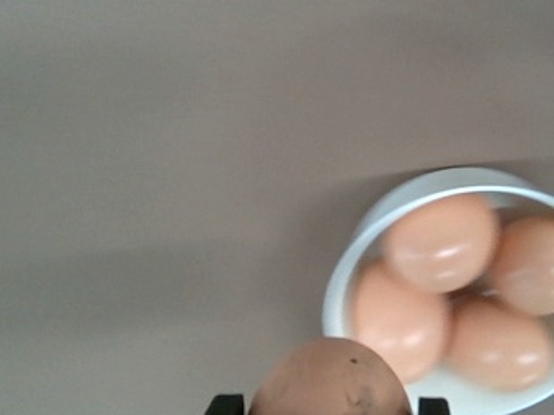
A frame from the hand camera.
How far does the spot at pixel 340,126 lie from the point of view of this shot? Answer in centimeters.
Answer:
Approximately 26.6 cm
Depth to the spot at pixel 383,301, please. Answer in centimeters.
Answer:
Approximately 25.9 cm
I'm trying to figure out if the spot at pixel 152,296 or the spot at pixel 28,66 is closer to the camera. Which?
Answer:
The spot at pixel 28,66
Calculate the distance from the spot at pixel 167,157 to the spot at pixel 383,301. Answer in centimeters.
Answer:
Approximately 11.0 cm
